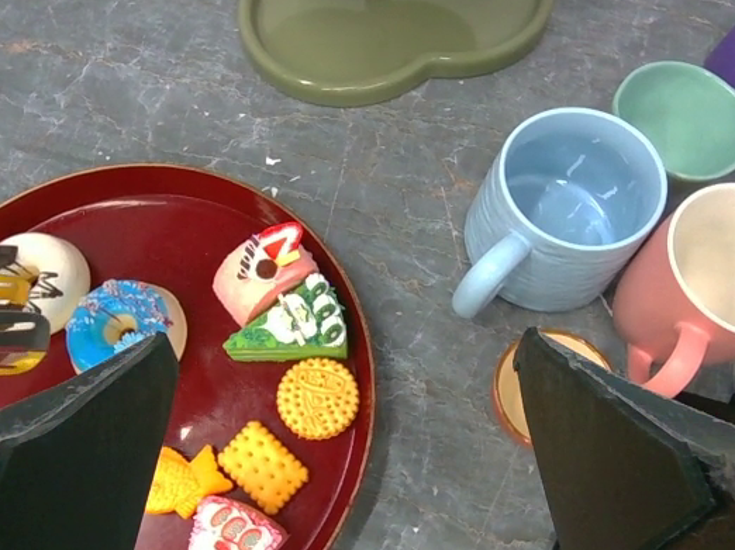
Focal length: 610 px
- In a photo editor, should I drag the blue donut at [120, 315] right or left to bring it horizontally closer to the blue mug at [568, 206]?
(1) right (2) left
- 1
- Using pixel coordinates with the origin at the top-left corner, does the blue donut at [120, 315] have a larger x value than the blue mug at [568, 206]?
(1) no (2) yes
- 1
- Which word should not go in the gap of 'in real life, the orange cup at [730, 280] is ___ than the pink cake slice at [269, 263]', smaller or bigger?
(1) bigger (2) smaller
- 2
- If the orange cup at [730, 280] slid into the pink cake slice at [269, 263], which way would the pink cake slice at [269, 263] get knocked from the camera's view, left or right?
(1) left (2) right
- 1
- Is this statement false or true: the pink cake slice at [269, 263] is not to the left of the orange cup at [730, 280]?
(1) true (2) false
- 2
